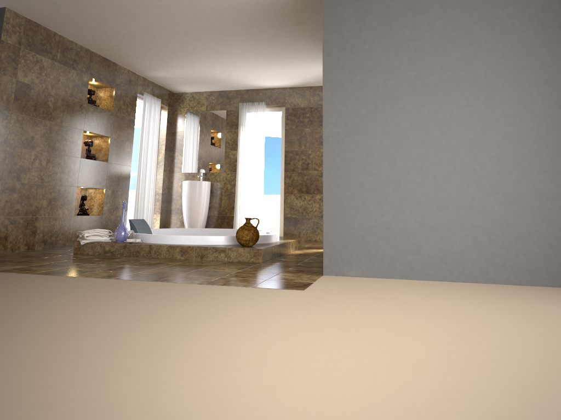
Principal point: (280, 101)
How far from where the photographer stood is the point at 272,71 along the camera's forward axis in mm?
7141

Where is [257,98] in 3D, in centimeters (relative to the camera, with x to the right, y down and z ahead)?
(-39, -4, 813)

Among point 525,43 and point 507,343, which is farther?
point 525,43

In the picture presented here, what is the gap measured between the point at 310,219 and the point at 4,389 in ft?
21.0

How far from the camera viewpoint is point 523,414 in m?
1.17

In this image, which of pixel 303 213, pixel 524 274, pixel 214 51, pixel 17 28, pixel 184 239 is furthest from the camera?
pixel 303 213

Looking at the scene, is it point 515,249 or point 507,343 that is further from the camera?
point 515,249

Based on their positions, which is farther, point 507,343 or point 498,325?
point 498,325

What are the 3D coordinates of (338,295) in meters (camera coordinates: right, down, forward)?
(0.34, 1.13, 2.75)

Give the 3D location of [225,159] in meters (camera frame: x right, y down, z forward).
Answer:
(-0.93, 1.00, 8.03)

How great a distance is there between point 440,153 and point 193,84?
17.0ft

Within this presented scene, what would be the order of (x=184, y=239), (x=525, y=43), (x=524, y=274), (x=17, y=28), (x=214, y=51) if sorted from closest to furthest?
(x=524, y=274) → (x=525, y=43) → (x=184, y=239) → (x=17, y=28) → (x=214, y=51)

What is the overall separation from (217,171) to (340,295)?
545cm

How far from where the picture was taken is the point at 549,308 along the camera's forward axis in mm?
2487

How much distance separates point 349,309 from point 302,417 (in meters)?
1.30

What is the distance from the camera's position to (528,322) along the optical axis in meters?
2.14

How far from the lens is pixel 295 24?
208 inches

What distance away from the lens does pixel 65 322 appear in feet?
6.61

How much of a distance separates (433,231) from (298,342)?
197cm

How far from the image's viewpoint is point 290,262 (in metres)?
4.41

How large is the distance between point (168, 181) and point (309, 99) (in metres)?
2.83

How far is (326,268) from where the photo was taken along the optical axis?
3.58 metres

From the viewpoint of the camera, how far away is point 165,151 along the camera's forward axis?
8.14 metres
